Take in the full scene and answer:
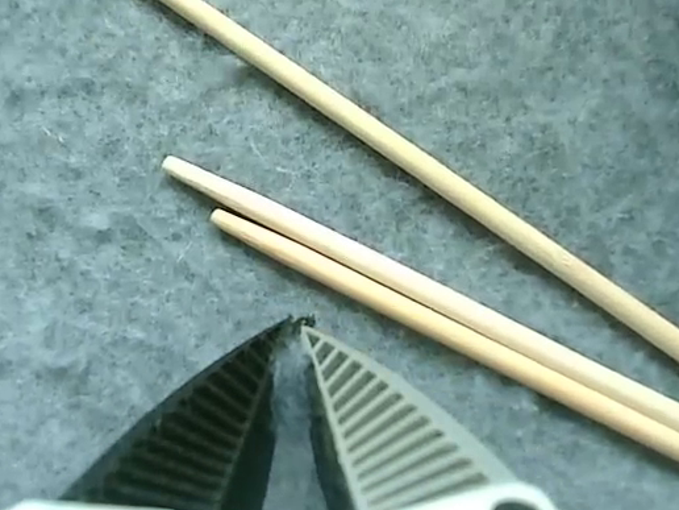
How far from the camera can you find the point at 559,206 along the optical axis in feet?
0.436

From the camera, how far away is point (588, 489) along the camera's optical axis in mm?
128

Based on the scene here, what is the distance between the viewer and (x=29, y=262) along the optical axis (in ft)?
0.460

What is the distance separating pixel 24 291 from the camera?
0.140 meters

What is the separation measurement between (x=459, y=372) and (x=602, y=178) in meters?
0.053

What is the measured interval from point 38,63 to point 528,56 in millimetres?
116

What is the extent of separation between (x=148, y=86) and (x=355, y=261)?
6.5cm

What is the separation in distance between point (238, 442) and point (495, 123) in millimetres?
89

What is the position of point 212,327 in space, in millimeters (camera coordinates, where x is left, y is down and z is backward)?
(29, 17, -136)

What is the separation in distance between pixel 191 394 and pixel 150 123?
71 mm

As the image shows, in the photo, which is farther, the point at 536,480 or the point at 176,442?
the point at 536,480

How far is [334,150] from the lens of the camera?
0.137m

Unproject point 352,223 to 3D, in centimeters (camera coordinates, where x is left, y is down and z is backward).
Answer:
(-0.3, -0.7, -13.6)

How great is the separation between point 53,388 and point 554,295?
116 mm

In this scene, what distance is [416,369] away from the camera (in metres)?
0.133

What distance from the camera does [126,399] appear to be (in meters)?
0.137

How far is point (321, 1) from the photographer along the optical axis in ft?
0.456

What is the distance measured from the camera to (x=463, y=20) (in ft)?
0.448

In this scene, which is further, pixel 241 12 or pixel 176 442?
pixel 241 12

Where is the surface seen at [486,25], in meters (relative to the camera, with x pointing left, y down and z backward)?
(-0.033, -0.052, -0.136)
